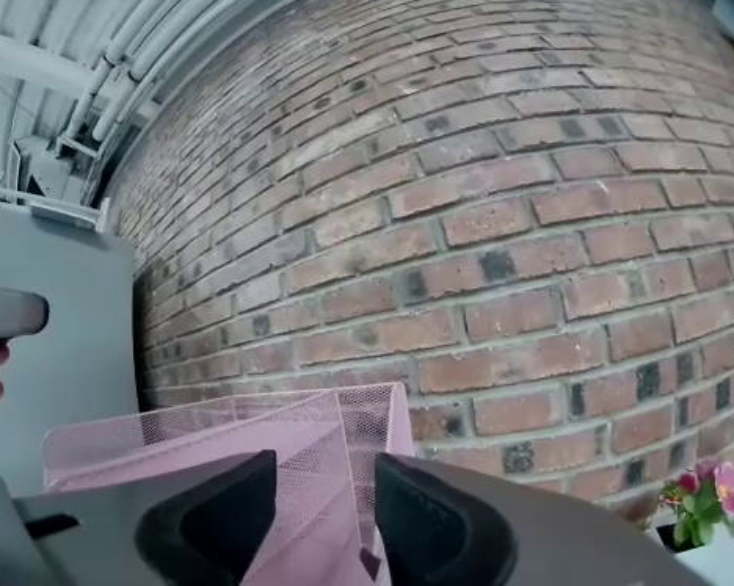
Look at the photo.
Q1. Is point (254,209) nearer to the point the photo was taken from than point (439,177)?
A1. No.

Q2. Which sits in front relative to the camera, point (184,312) or point (358,115)?
A2. Should be point (358,115).

Q3. If you measured straight from point (127,406) to point (439,177) with a ruler, what would you get?
A3. roughly 82.2 cm

Q4. Estimate the camera's range to point (323,282).
A4. About 35.2 cm.

Q5. how far away is point (273,307) from point (358,115)
A5. About 37.8 cm, straight-line.

Q6. Give the depth of point (273,307) relative to the camera.
A6. Point (273,307) sits about 37.6 cm away.

Q7. Can you measure point (184,312) to point (254,209)?
A7. Somewhere around 30.6 cm.

Q8. At what distance from the camera does point (127,406) appear?
A8. About 36.3 cm.

